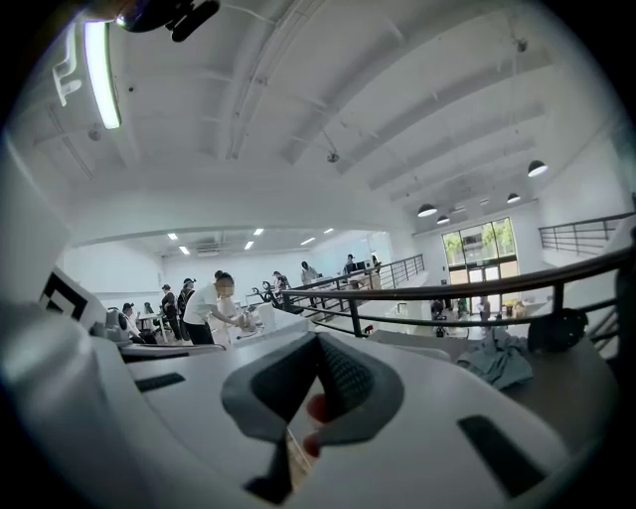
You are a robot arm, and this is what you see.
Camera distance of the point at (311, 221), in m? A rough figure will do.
Looks like 3.03 metres.

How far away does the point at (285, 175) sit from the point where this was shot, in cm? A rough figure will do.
About 285 centimetres from the camera.

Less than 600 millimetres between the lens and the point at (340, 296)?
no

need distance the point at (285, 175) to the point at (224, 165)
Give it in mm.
About 1217 millimetres.

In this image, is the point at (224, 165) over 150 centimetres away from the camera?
yes

